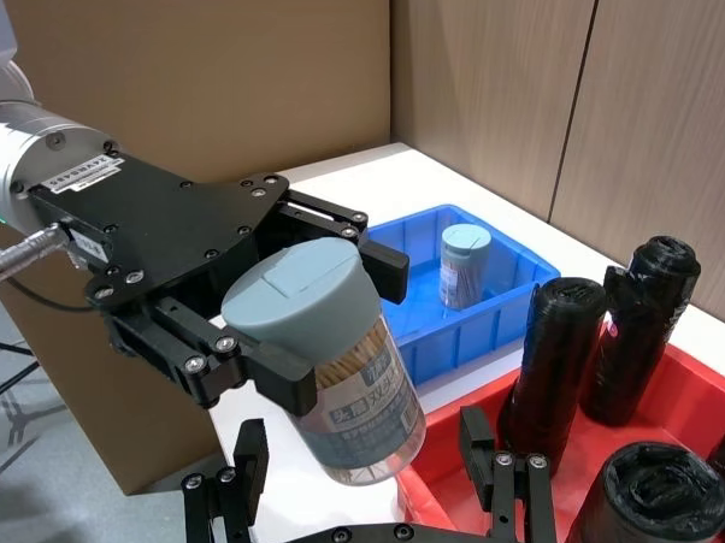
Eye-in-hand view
**Report the point-to-point distance between the pale blue lid at (304, 295) and the point at (379, 461). Roughly is fine.**
about 69 mm

**the depth at the pale blue lid at (304, 295)? Roughly is fine.**
about 142 mm

**Identify the one closer to the camera: the point at (453, 452) or the point at (379, 461).**
the point at (379, 461)

